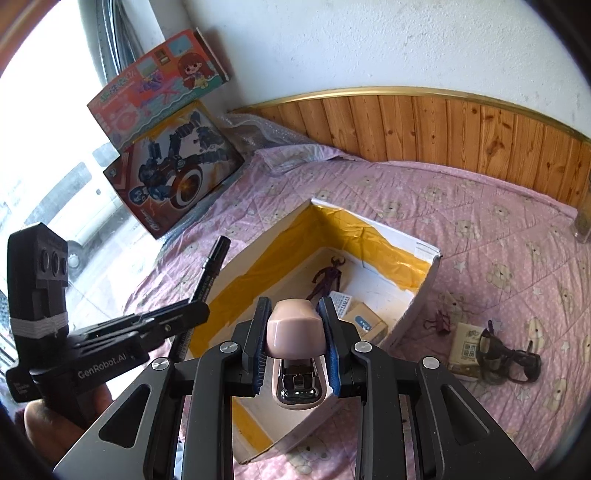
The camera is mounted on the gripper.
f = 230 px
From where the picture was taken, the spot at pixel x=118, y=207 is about 3.535 metres away.
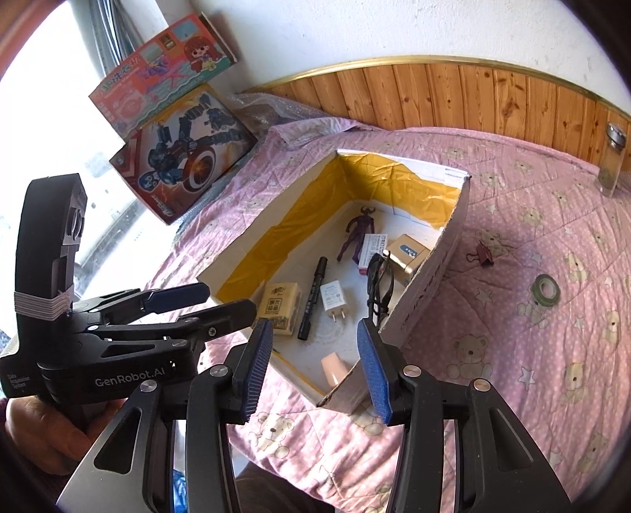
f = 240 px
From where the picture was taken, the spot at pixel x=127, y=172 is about 0.563 metres away.
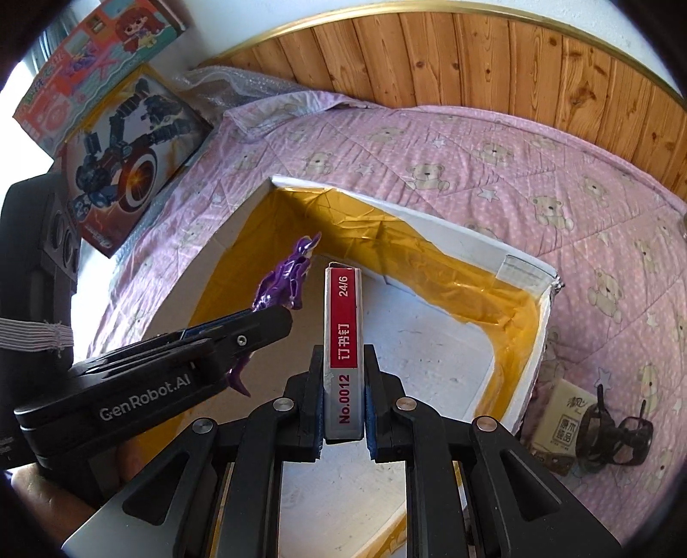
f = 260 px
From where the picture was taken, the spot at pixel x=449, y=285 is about 0.187 metres away.
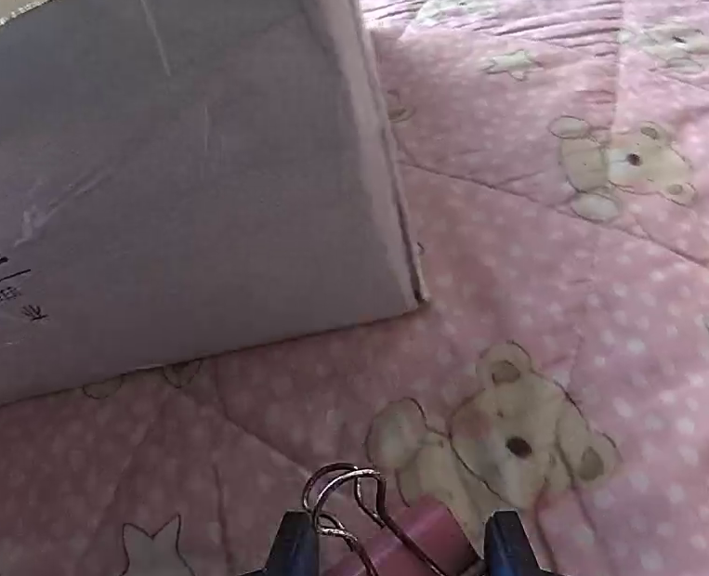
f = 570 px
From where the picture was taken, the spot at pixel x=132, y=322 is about 0.162 metres away.
